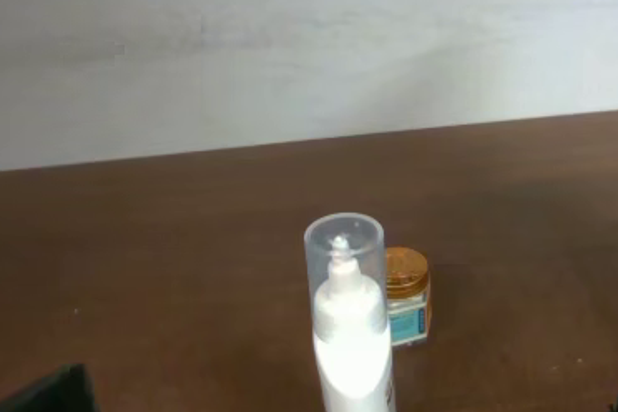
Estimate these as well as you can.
(1) Is the robot's tool lined up with the white bottle @ [353, 348], allowing 4.3 centimetres of error? Reply YES or NO.
Solution: NO
(2) whats the distance gripper tips -> the small jar @ [407, 293]
Answer in centimeters.
Solution: 21.9 centimetres
(3) Teleop check — nudging the hand 4.5 centimetres forward, would it still be short of the white bottle @ [353, 348]? Reply YES or NO.
Solution: YES
